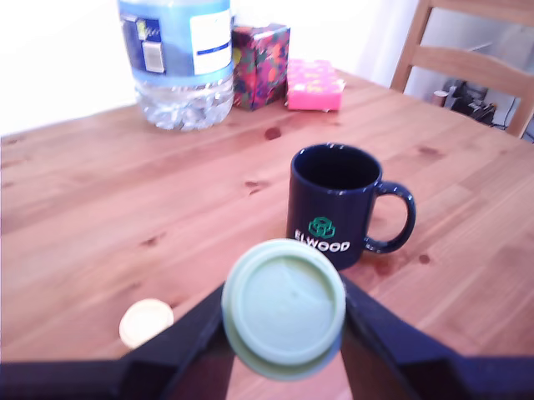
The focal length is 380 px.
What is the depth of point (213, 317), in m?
0.10
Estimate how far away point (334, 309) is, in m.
0.10
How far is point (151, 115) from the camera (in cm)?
57.2
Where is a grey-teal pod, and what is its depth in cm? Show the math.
Position in the image: (284, 309)
Opposite edges: (222, 310), (345, 310)
Size in the image = 345 - 222 = 123 px
Physical size ≈ 3.3 cm
Depth = focal length * physical size / size in the image = 380 * 3.3 / 123 = 10.2 cm
